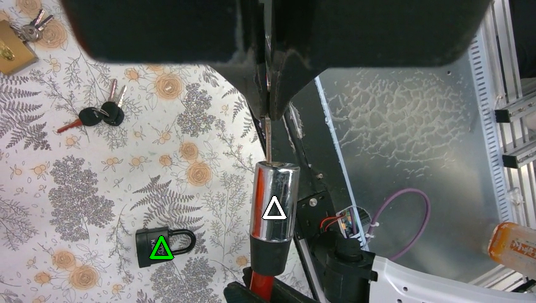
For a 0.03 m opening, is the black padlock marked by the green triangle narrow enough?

No.

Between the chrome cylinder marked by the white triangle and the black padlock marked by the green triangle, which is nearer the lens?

The chrome cylinder.

